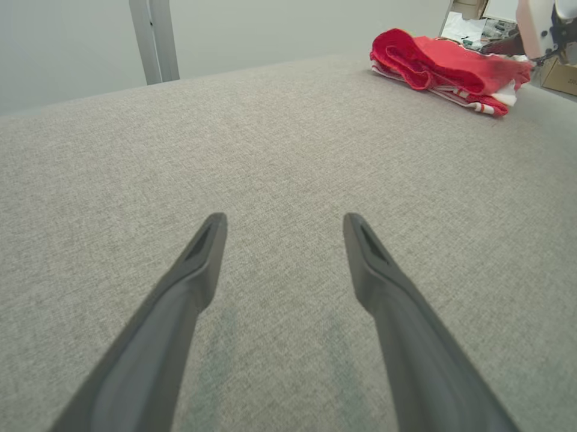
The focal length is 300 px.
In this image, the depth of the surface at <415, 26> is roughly 106 cm.
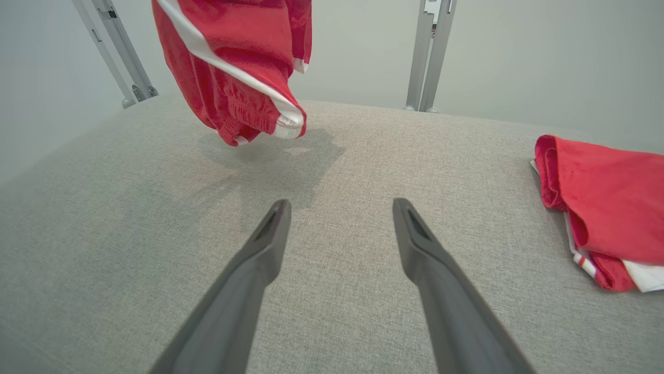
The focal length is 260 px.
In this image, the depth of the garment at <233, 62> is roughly 19 cm.
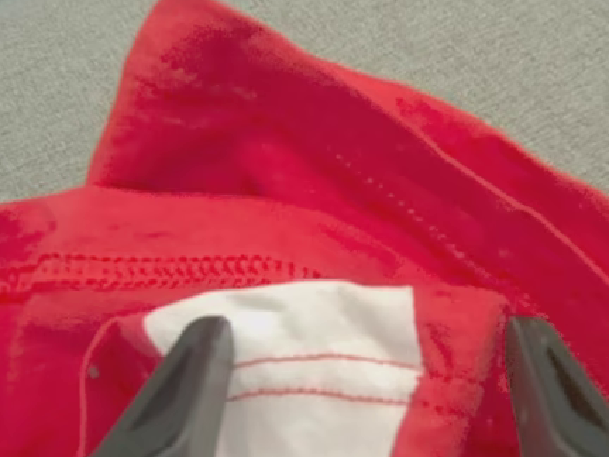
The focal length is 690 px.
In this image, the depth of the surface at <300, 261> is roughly 11 cm.
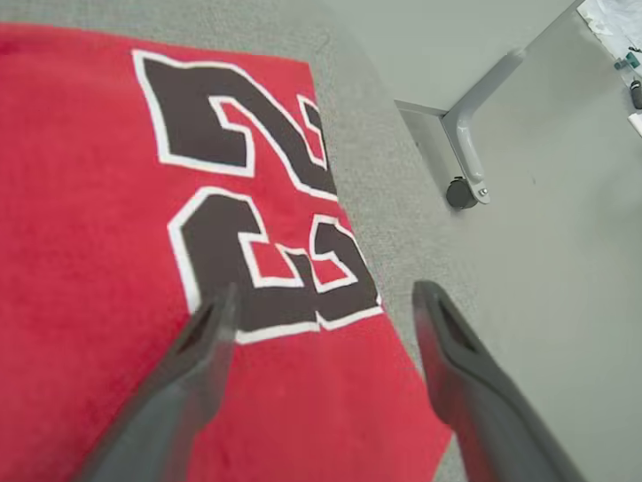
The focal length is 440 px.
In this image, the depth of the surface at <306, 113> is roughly 16 cm.
